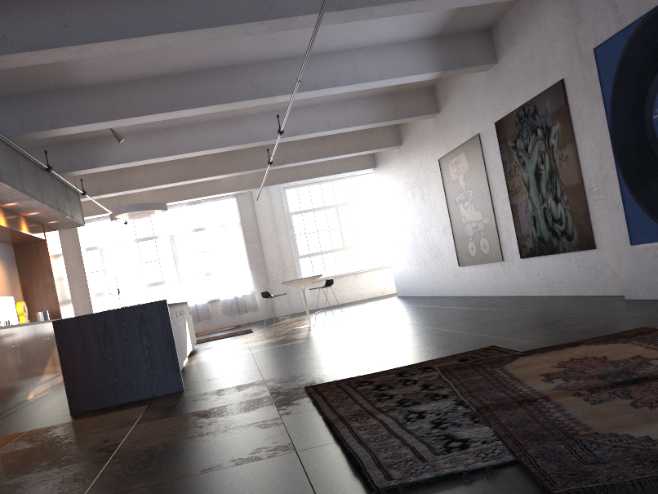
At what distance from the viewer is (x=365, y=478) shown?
9.63 feet

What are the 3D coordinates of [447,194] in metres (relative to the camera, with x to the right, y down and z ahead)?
(2.27, -1.00, 13.85)

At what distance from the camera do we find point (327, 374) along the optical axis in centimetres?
651

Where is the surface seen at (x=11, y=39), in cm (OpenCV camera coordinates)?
(-296, -193, 690)

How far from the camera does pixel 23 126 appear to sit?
380 inches

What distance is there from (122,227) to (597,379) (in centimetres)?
1848

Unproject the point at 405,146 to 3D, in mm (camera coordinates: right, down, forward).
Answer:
(1695, -2224, 16134)

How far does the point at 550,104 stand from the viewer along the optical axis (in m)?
9.27

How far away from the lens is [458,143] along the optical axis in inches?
504

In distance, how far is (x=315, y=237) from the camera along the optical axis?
2190 centimetres

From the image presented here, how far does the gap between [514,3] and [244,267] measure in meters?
13.0

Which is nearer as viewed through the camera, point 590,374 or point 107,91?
point 590,374

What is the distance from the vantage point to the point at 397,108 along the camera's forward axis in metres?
13.4

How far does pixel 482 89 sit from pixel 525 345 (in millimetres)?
6430

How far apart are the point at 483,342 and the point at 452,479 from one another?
3.96 meters

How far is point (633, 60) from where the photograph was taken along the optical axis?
7.03 meters

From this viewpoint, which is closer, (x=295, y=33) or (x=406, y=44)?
(x=295, y=33)

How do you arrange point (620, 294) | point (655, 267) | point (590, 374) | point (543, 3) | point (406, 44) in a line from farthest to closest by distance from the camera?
point (406, 44) > point (543, 3) > point (620, 294) > point (655, 267) > point (590, 374)

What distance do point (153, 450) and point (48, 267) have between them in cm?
895

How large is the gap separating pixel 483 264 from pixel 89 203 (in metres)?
10.3

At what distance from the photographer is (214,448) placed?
4.23 meters

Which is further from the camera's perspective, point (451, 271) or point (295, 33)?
point (451, 271)

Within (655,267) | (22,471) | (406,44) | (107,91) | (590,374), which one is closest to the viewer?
(590,374)
